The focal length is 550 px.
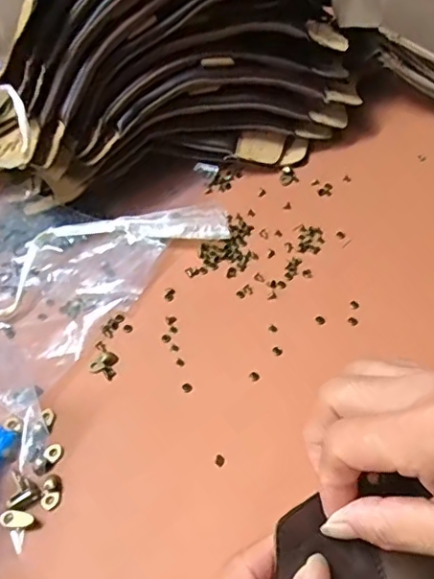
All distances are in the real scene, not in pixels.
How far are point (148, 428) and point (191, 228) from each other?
0.14m

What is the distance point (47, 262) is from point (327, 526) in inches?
10.72

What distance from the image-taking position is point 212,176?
1.422 feet

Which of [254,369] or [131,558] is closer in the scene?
[131,558]

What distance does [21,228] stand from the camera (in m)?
0.43

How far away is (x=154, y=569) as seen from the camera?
27.0 cm

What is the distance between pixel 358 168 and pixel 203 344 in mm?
188

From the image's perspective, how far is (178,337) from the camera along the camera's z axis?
343 mm

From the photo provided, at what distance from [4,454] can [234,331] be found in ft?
0.48

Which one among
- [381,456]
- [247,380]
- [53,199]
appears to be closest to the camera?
[381,456]

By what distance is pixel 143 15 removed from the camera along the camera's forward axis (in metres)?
0.38

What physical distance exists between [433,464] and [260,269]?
0.693 ft

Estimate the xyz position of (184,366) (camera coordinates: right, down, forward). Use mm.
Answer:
(-19, 47, 330)

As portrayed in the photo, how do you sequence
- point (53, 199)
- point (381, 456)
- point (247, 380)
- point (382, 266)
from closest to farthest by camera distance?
point (381, 456)
point (247, 380)
point (382, 266)
point (53, 199)

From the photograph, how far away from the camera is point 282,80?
1.367ft

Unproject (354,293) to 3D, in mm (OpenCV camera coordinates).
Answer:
(87, 3, 346)

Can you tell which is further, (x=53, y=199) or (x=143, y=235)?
(x=53, y=199)

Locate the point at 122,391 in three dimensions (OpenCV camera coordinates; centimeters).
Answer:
(-5.6, 6.1, 32.8)

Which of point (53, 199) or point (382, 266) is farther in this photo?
point (53, 199)

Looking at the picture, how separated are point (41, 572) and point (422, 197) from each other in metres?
0.33

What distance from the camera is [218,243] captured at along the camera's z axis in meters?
0.39

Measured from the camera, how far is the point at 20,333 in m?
0.37

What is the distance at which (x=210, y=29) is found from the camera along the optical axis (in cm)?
39.4
